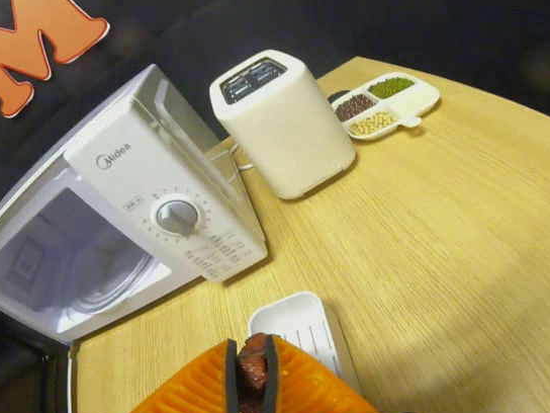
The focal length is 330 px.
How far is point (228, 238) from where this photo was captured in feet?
1.068

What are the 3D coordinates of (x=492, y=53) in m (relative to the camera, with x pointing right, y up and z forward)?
(0.563, 0.436, 0.611)

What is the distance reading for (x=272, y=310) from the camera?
273mm

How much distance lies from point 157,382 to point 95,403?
0.121 m

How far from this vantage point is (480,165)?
32.4 cm

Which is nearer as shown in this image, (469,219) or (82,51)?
(469,219)

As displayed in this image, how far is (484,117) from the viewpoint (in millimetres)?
373

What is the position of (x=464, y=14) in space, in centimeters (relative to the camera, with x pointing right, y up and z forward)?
(47.9, 52.9, 57.3)

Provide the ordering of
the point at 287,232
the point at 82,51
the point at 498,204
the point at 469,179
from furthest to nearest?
the point at 82,51 → the point at 287,232 → the point at 469,179 → the point at 498,204

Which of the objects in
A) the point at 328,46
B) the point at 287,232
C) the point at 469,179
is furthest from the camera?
the point at 328,46

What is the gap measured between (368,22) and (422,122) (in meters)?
0.392

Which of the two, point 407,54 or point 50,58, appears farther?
point 407,54

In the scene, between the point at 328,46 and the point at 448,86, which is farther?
the point at 328,46

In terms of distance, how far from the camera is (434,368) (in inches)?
7.94

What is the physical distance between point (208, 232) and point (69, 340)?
0.341 meters

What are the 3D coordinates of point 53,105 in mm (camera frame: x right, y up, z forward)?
(-488, 260, 584)

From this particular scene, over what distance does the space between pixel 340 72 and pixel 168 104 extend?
469 millimetres

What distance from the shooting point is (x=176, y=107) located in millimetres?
369

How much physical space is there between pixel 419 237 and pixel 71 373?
50.4cm

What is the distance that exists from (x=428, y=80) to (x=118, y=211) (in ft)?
1.773

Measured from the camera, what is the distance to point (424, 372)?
0.203 meters

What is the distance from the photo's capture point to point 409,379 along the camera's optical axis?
0.203m

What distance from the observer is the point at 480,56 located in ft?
2.112
